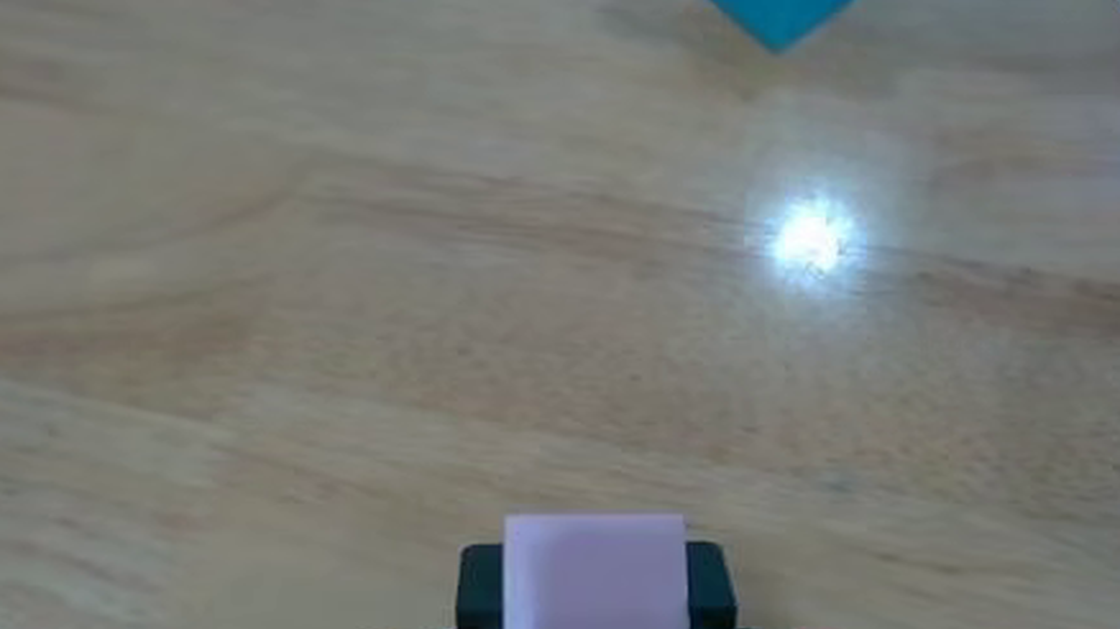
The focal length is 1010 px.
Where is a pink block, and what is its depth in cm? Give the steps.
Location: (594, 581)
Opposite edges: (505, 609), (686, 609)
Size in pixels = 686 − 505 = 181 px
Real size ≈ 2.9 cm
Depth = focal length × real size / size in pixels = 1010 × 2.9 / 181 = 16.2 cm
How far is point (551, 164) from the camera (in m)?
0.25
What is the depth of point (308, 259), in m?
0.24
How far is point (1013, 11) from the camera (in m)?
0.27
